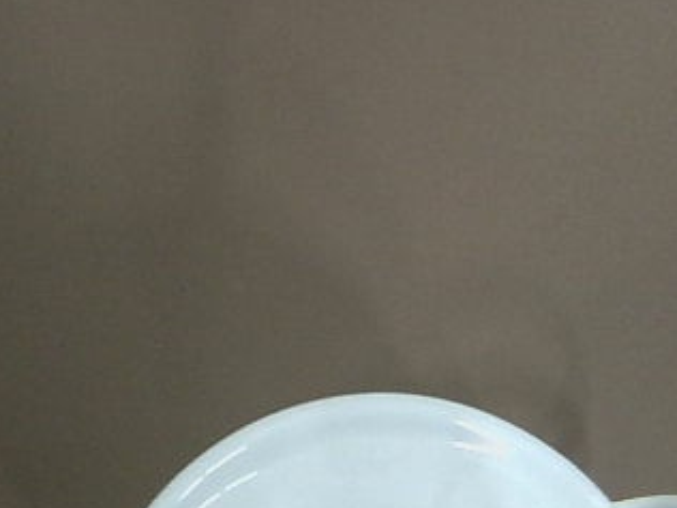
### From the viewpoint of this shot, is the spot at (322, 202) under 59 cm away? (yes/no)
yes

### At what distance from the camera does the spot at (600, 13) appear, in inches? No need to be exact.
12 in

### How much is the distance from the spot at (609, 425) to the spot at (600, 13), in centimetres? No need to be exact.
12 cm

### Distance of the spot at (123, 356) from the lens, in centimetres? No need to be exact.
30 cm

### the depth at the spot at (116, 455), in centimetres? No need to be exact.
29 cm

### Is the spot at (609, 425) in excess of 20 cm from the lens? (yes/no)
yes

